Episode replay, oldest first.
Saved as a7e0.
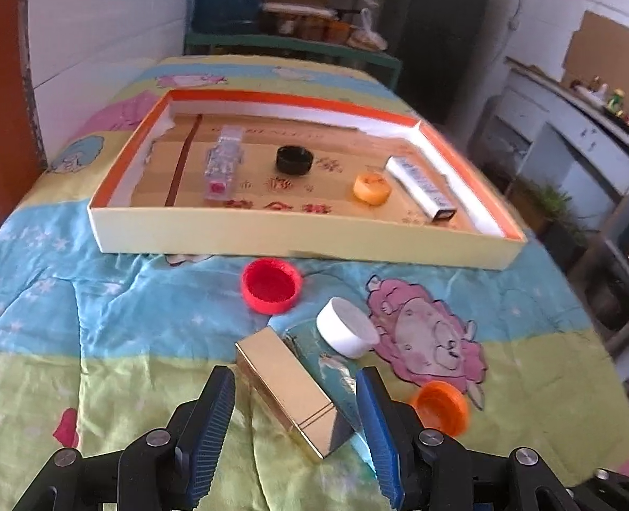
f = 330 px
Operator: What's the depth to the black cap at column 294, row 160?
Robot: Its depth is about 26.6 cm.
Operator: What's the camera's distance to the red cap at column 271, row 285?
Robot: About 17.4 cm.
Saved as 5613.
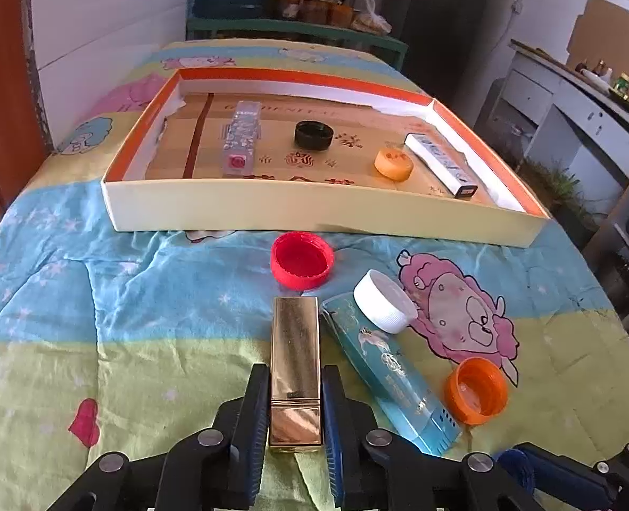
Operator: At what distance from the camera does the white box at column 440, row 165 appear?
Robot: That's 26.0 cm.
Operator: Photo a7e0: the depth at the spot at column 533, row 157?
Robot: Maybe 120.8 cm.
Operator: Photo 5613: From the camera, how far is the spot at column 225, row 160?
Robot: Somewhere near 20.5 cm.
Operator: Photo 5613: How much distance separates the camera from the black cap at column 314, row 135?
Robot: Roughly 25.9 cm from the viewpoint.
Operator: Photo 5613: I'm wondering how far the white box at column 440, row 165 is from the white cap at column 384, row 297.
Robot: Approximately 17.6 cm.
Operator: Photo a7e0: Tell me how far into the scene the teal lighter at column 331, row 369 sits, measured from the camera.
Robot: Somewhere near 13.7 cm.
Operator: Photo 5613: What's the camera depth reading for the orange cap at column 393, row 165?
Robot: 23.9 cm.
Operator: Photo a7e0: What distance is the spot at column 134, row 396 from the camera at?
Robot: Looks like 11.6 cm.
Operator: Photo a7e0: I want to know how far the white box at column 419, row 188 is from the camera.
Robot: Estimated at 27.3 cm.
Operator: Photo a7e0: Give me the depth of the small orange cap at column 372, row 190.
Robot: The camera is 25.1 cm from the small orange cap at column 372, row 190.
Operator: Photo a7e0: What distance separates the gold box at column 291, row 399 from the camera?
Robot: That's 11.9 cm.
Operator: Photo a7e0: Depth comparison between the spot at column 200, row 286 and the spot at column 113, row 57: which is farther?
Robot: Farther: the spot at column 113, row 57
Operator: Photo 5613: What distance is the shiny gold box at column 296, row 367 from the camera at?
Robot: 11.4 cm from the camera.
